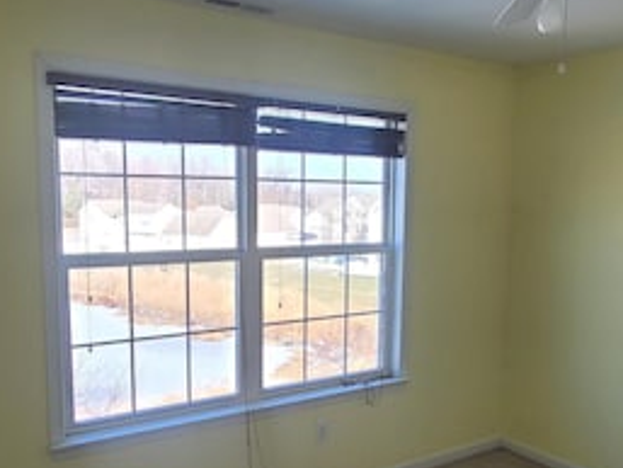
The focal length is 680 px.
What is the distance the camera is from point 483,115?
3.90m

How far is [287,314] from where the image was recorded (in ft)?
11.2

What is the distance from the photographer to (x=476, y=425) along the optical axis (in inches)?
159

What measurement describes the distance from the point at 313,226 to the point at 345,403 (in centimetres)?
94

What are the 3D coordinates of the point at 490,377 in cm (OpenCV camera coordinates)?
(111, 88, 409)

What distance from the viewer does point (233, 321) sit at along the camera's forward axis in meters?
3.23

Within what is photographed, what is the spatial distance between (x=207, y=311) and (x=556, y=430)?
2.14 meters

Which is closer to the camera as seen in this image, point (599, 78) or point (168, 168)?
point (168, 168)

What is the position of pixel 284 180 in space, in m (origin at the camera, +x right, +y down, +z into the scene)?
(-0.12, -0.25, 3.32)

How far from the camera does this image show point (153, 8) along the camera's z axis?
2840 millimetres

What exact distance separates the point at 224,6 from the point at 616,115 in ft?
6.61

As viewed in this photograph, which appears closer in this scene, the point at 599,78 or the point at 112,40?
the point at 112,40

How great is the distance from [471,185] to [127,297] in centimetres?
203

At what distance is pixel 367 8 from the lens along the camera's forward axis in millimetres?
2865

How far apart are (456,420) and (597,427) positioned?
794mm

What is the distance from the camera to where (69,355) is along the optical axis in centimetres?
280

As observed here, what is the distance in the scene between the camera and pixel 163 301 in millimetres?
3028

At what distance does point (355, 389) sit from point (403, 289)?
60 centimetres

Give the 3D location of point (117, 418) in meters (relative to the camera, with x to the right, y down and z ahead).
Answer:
(-0.82, 0.79, 2.94)

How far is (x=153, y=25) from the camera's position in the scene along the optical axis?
2.84m
